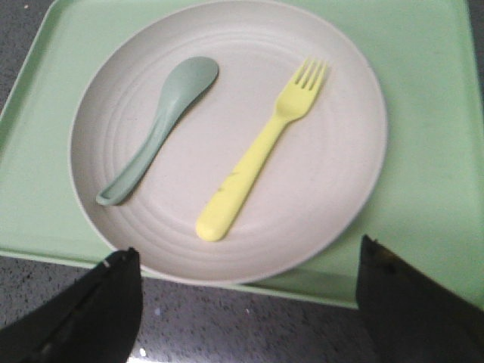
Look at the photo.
[request] How much reach is still needed along the approach axis to get level with the pale yellow fork?
[reply] About 15.3 centimetres
[request] How much reach is still needed along the approach axis to get level with the grey-green spoon?
[reply] About 18.4 centimetres
[request] What's the lateral misalignment of the pale yellow fork relative to the jaws?
[reply] Right 0.9 centimetres
[request] can u tell if the grey-green spoon is left or right of gripper
[reply] Left
